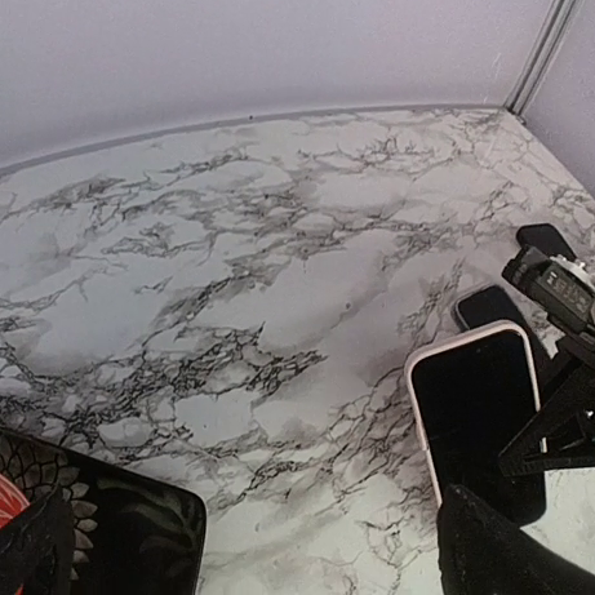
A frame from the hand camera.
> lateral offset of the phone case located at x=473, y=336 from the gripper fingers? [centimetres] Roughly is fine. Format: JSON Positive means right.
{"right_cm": 12}
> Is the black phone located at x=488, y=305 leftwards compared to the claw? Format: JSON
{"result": false}
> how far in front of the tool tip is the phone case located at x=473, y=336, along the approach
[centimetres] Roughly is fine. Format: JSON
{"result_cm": 13}
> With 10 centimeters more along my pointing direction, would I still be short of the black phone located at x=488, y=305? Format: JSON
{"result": true}
